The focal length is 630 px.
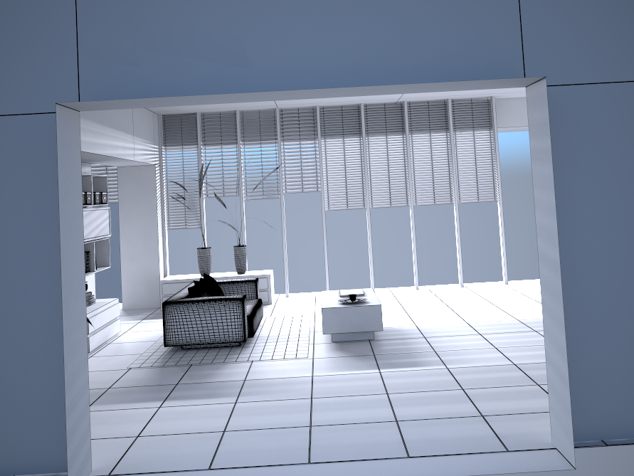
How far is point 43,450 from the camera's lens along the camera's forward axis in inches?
160

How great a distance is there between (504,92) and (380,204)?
2656mm

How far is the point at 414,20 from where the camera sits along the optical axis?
3866mm

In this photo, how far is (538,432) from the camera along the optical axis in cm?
423

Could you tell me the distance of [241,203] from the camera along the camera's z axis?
1014 cm

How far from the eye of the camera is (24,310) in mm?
4003

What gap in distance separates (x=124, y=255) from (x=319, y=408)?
19.4 ft

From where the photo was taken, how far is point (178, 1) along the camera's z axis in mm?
3863

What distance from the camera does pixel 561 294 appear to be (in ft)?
11.9

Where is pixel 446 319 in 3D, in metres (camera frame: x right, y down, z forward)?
(1.58, 0.99, 7.82)

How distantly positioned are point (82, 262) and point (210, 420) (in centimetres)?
161

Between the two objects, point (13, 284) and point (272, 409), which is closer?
point (13, 284)

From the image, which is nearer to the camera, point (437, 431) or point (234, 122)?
point (437, 431)

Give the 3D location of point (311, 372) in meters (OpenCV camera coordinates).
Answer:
(-0.05, 1.21, 5.91)

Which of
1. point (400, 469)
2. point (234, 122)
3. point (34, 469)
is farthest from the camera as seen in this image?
point (234, 122)

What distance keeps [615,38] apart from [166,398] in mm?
4360

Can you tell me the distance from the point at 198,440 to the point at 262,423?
474 millimetres

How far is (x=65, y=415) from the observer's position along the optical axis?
4.05 m

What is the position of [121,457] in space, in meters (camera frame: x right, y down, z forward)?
(-1.25, 1.39, 4.24)

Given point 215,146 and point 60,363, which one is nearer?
point 60,363

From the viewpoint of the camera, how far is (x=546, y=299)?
3886mm

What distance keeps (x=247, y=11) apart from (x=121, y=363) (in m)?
4.19

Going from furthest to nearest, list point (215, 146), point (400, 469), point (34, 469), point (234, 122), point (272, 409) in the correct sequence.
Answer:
point (215, 146), point (234, 122), point (272, 409), point (34, 469), point (400, 469)
